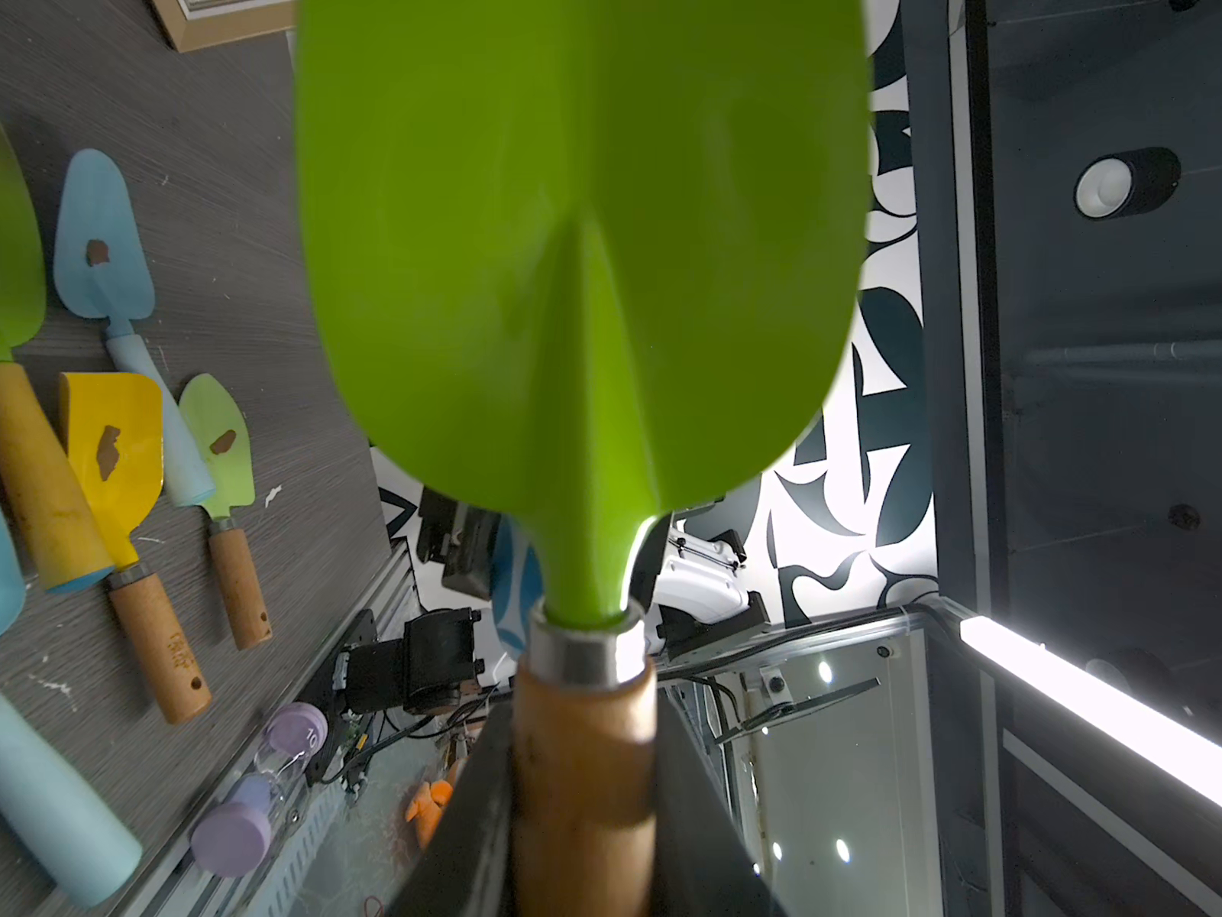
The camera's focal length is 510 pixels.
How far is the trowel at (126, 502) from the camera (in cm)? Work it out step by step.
Physical size ≈ 18.1 cm
Edge pixels: (105, 373), (161, 712)
Size in pixels = √((161 − 105)² + (712 − 373)²) = 344 px
Distance from the camera = focal length × physical size ÷ size in pixels = 510 × 18.1 ÷ 344 = 26.8 cm
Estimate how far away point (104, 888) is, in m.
0.229
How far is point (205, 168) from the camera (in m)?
0.439
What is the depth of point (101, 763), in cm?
26.5
